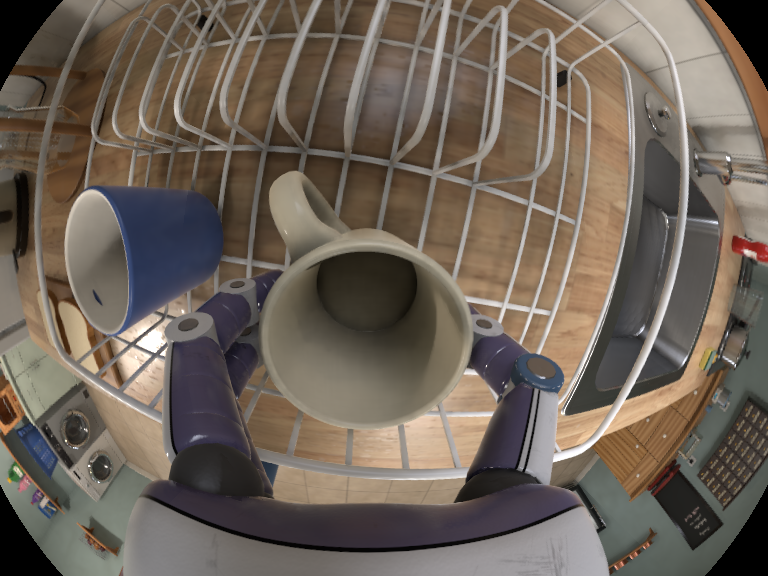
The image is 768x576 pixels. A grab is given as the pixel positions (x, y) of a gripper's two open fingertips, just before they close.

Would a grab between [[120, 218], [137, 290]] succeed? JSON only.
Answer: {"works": false, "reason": "misses"}

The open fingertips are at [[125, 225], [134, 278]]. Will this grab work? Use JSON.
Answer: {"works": false, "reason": "misses"}

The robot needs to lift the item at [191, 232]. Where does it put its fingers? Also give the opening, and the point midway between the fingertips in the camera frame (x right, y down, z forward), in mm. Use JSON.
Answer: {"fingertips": [[122, 177], [146, 324]], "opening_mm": 90, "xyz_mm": [-148, -21, 98]}

